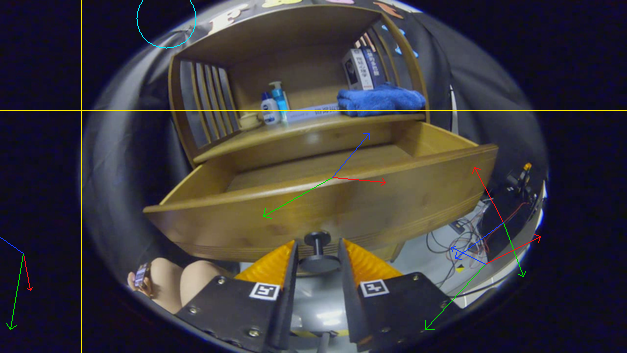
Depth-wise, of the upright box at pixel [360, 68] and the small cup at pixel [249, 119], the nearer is the upright box.
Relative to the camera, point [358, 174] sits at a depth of 4.9 inches.
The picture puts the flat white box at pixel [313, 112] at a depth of 16.8 inches.
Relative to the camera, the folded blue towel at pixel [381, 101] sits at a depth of 9.6 inches.
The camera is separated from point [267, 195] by 4.9 inches.
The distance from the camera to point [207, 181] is 12.3 inches.
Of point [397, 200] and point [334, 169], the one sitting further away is point [334, 169].
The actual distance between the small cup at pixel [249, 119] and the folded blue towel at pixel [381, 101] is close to 17.4 inches.
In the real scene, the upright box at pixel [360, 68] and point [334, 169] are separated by 14.2 inches, point to point.
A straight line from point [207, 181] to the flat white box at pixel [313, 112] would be 14.1 inches long.
